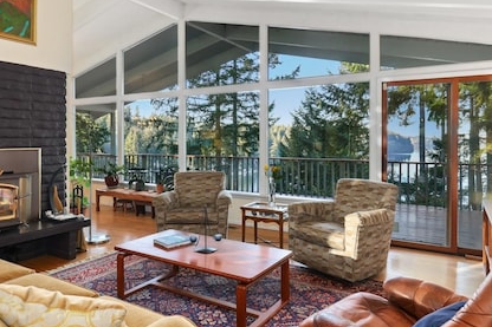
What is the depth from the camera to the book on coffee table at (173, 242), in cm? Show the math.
Edges: (153, 245), (192, 237)
Real size across the view: about 32.6 cm
Size in the image = sqrt((192 - 153)^2 + (245 - 237)^2) = 40 px
Focal length: about 380 px
Distance = focal length * real size / size in the image = 380 * 32.6 / 40 = 309.7 cm
